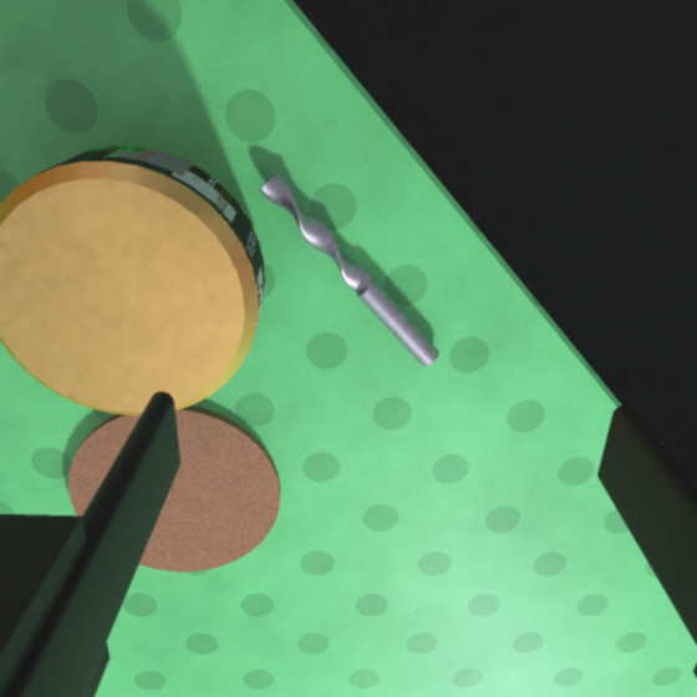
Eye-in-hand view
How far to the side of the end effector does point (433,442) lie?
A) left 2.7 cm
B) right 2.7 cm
B)
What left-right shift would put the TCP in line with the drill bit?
left 0.7 cm
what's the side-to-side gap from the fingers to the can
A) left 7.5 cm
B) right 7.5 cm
A)
